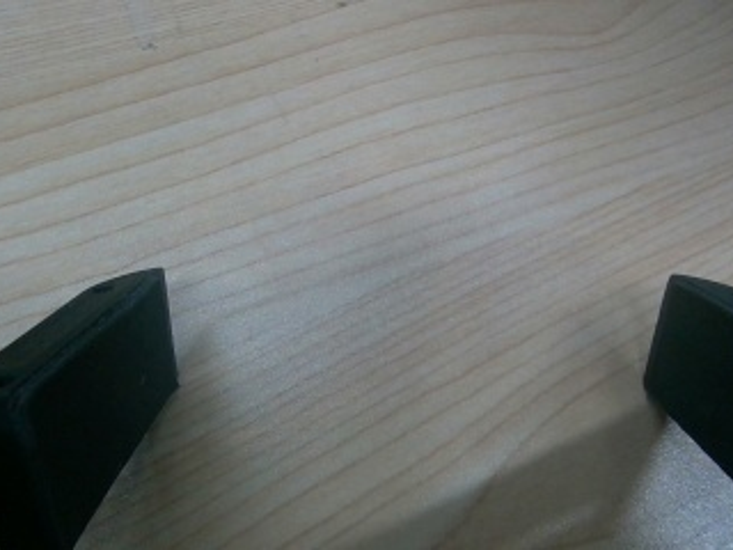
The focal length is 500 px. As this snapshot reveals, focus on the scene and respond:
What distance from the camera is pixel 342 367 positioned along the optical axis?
0.102 m

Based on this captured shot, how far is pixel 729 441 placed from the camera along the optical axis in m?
0.071

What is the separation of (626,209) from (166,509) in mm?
117

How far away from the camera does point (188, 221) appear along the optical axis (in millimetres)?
115

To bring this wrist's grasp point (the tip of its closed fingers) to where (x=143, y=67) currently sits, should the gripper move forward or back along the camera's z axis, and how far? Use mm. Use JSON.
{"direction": "forward", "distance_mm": 20}

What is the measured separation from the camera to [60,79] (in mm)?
132

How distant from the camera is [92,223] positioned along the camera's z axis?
0.114 metres

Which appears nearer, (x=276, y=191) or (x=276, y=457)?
(x=276, y=457)

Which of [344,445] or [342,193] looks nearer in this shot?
[344,445]

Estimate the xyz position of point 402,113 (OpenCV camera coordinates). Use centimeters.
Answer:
(0.9, -4.2, 12.8)

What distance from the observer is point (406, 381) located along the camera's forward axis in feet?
0.330

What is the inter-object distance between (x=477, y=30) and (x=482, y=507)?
4.82 inches

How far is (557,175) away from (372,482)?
82mm

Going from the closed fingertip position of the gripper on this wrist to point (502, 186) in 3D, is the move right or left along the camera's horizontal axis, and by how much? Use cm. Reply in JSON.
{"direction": "right", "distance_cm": 2.3}

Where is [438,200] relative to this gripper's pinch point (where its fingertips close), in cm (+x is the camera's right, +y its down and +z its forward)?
(0.8, -2.5, 0.4)

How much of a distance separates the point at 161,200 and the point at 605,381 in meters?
0.106

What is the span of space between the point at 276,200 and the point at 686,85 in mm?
112

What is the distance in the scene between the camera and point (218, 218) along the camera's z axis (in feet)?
0.377

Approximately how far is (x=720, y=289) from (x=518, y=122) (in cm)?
6.8

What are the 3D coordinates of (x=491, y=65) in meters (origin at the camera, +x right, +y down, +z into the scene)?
(0.034, -0.057, 0.135)

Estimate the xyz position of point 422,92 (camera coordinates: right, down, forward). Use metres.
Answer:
(0.015, -0.048, 0.130)

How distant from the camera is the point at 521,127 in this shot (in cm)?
12.6

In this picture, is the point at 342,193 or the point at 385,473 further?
the point at 342,193

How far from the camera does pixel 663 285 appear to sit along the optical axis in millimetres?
110

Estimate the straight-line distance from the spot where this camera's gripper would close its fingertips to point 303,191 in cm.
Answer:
3.7
